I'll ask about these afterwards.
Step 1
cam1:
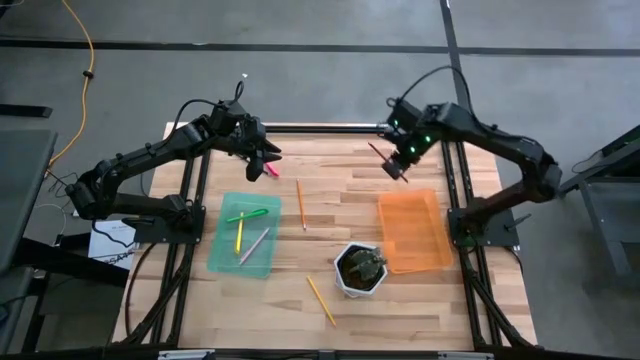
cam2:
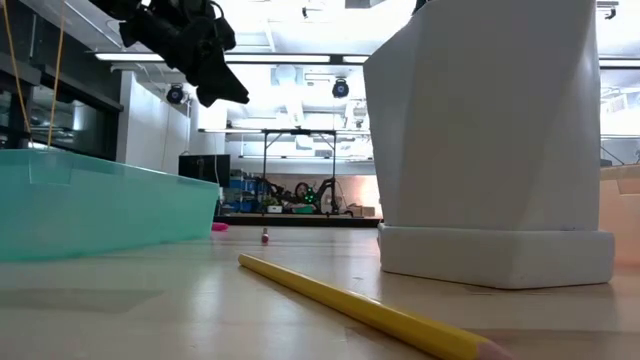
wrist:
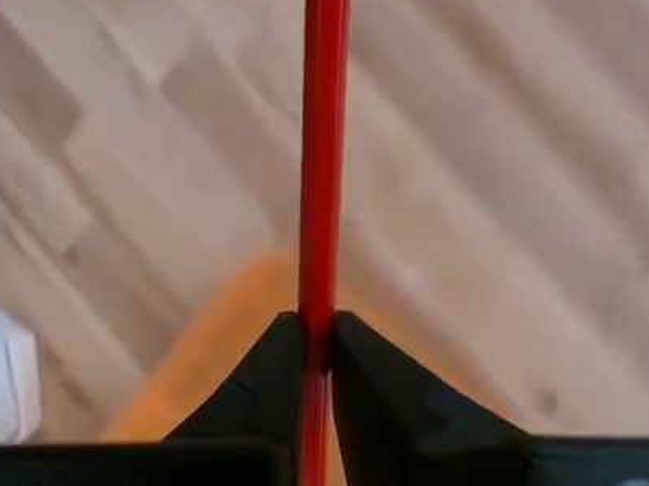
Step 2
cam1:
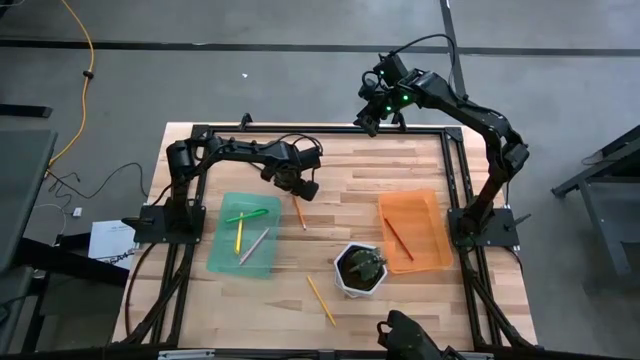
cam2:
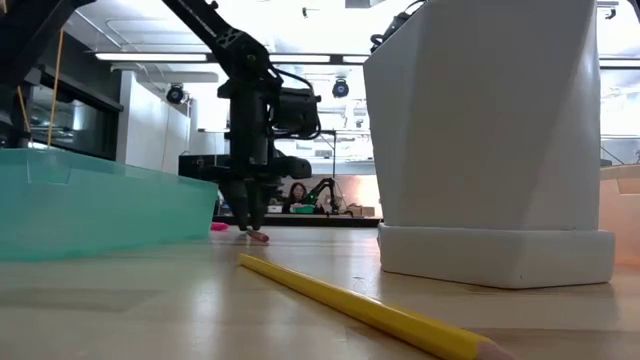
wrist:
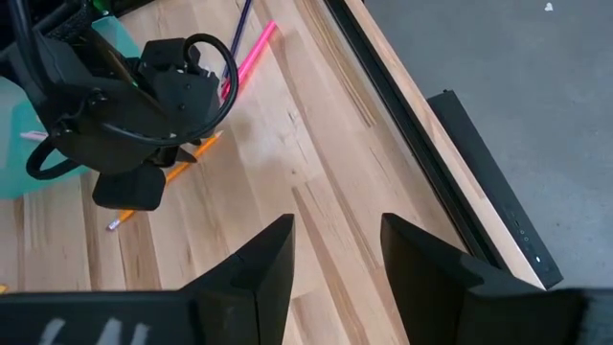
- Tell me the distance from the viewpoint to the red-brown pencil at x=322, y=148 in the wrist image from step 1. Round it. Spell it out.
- nine centimetres
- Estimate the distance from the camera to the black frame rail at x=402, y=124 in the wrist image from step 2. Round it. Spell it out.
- thirty-six centimetres
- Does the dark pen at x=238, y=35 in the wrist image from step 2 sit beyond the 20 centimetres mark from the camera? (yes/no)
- yes
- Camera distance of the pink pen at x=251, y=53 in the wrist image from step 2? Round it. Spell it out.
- forty-three centimetres
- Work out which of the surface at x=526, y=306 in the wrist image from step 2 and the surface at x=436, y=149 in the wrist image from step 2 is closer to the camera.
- the surface at x=526, y=306 in the wrist image from step 2
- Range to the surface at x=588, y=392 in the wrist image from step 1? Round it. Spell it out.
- thirty centimetres
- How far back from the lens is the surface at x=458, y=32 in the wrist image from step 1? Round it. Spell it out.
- twenty-eight centimetres
